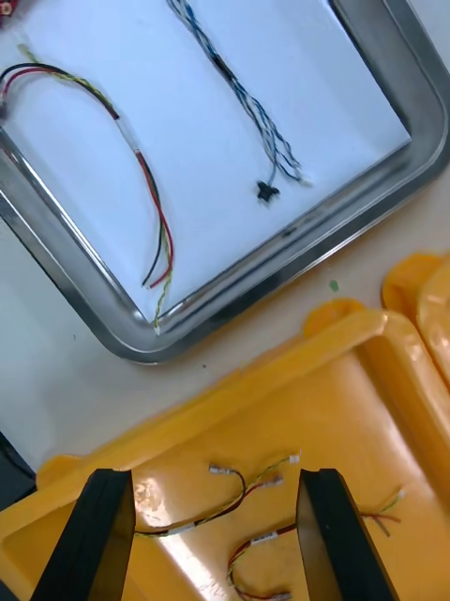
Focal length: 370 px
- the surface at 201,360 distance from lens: 276 mm
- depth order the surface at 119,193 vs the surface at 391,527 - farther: the surface at 391,527
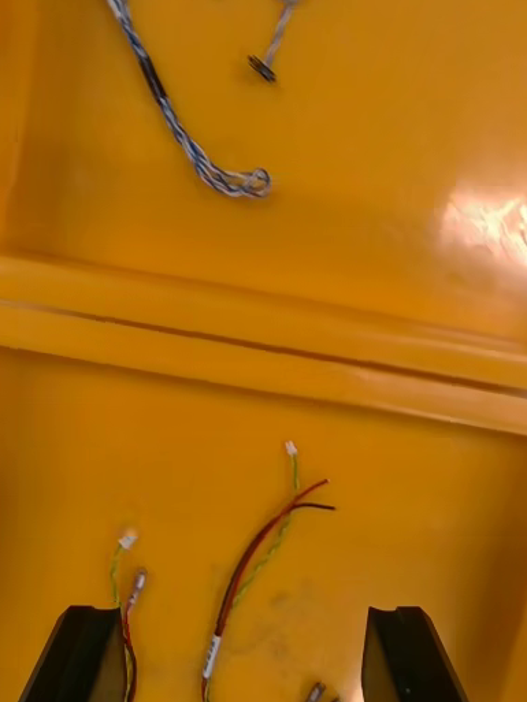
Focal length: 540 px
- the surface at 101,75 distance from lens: 242 mm
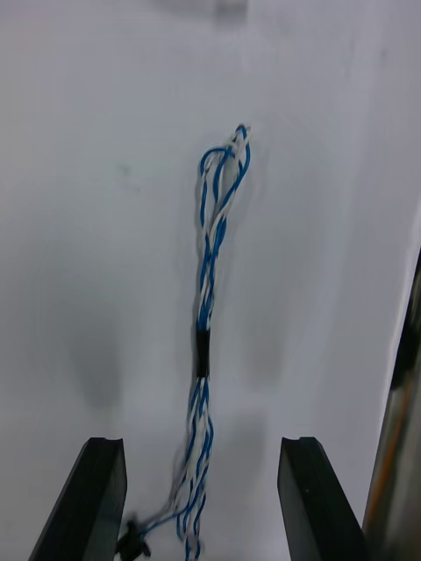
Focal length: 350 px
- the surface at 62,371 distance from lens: 111 mm
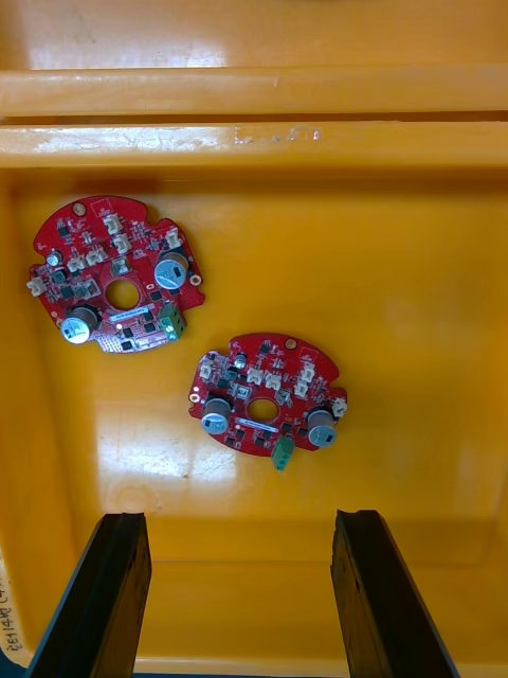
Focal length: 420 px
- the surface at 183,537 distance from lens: 303 mm
